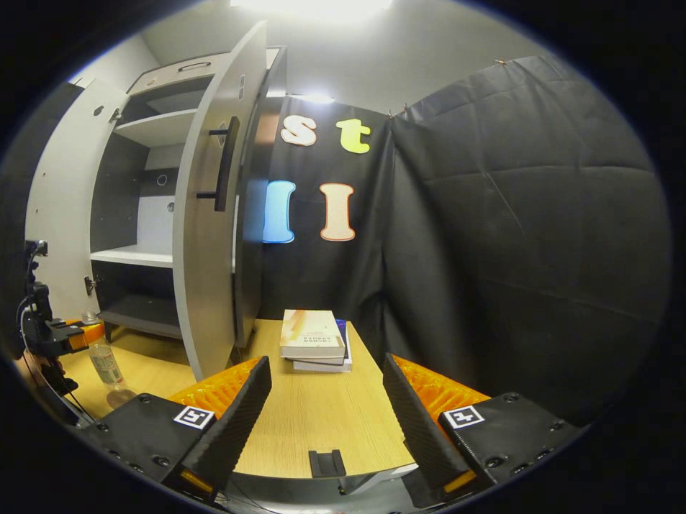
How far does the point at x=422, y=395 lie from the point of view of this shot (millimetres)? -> It's about 93mm away.
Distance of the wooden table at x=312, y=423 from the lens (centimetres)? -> Estimated at 37cm.
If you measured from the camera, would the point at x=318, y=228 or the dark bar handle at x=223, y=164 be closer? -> The dark bar handle at x=223, y=164 is closer to the camera.
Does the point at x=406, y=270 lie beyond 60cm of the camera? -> yes
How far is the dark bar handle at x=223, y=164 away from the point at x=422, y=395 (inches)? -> Estimated: 12in.
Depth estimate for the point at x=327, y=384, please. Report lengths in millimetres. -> It's 519mm away.
